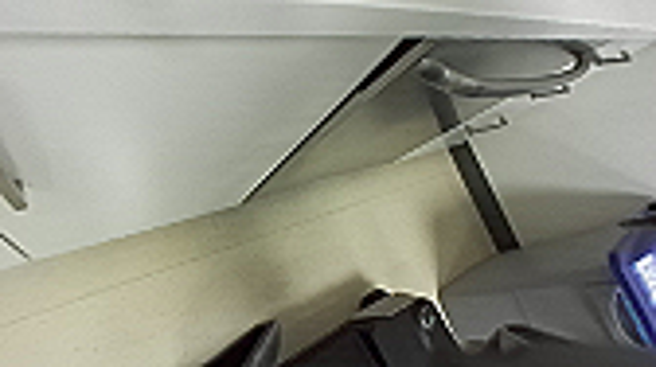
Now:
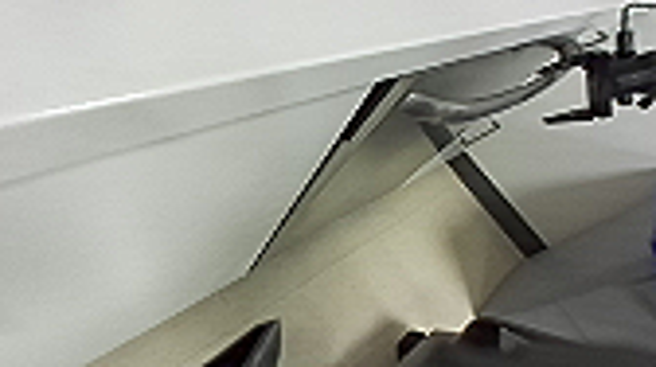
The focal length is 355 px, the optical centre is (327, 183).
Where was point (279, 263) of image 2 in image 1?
[271, 203]
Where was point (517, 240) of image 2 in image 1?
[494, 234]
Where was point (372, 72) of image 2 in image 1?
[403, 26]
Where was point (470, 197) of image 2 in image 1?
[462, 187]
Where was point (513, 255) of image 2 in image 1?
[487, 247]
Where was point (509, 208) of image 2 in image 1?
[495, 205]
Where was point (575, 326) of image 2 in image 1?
[524, 315]
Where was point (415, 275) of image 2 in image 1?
[393, 244]
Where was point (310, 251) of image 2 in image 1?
[301, 200]
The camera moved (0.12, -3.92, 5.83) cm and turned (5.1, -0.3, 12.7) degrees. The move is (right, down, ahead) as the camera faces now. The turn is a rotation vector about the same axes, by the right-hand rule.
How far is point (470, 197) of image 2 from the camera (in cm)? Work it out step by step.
Match in image 1: (462, 187)
Lens distortion: small
With the camera's turn undone = (462, 187) rotated by (-5.1, 0.3, -12.7) degrees = (465, 188)
Parallax in y = 188 − 197 = -9 px, too small to triangulate
Estimated depth ≈ 160.7 cm
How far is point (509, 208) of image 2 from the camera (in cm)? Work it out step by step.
Match in image 1: (495, 205)
Lens distortion: small
With the camera's turn undone = (495, 205) rotated by (-5.1, 0.3, -12.7) degrees = (502, 199)
Parallax in y = 199 − 208 = -9 px, too small to triangulate
Estimated depth ≈ 151.8 cm
